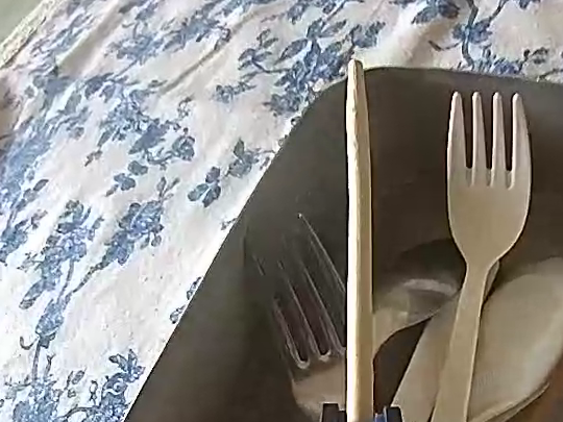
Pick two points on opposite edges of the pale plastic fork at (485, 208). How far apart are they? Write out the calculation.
Real span ≈ 8.9 cm
Endpoints: (468, 409), (495, 94)
Span in pixels = √((495 - 468)² + (409 - 94)²) = 316 px
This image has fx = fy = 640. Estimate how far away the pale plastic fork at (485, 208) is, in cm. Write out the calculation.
Depth = focal length × real span / span in pixels = 640 × 8.9 / 316 = 18.0 cm
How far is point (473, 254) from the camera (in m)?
0.179
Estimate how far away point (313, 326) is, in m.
0.182
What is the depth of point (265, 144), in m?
0.273
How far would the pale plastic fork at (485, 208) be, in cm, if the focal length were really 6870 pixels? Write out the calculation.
Depth = focal length × real span / span in pixels = 6870 × 8.9 / 316 = 193.5 cm
